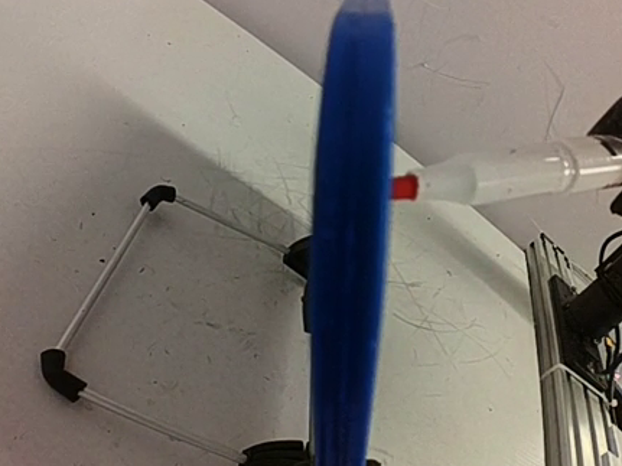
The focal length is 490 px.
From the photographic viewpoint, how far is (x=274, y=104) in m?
0.54

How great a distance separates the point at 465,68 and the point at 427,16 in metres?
0.09

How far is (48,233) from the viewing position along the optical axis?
24.6 centimetres

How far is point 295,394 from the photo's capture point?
10.49 inches

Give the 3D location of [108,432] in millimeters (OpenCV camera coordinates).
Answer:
(-89, 87, 191)

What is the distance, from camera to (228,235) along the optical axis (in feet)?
1.10

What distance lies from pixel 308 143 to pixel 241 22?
0.33 m

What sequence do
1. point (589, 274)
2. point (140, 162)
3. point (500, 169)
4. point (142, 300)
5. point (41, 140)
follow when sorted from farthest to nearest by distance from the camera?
point (589, 274) → point (140, 162) → point (41, 140) → point (142, 300) → point (500, 169)

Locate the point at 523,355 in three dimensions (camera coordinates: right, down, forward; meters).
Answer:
(0.211, 0.124, 0.450)

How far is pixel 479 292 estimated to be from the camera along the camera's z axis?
496 mm

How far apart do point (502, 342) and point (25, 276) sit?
16.03 inches

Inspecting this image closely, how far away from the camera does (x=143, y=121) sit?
373 mm

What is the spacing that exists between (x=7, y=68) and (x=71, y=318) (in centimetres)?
22.7

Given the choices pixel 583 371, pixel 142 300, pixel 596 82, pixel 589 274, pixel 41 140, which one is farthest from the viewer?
pixel 589 274

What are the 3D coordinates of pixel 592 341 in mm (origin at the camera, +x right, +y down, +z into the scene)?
(335, 131, 512)

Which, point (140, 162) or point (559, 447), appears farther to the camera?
point (559, 447)

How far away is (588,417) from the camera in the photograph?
1.332 ft

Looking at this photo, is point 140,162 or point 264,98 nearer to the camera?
point 140,162

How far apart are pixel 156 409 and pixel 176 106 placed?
287mm

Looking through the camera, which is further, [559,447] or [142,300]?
[559,447]

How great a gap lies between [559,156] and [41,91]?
0.36 meters

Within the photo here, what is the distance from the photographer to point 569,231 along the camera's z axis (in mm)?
681

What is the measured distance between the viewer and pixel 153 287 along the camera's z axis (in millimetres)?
265
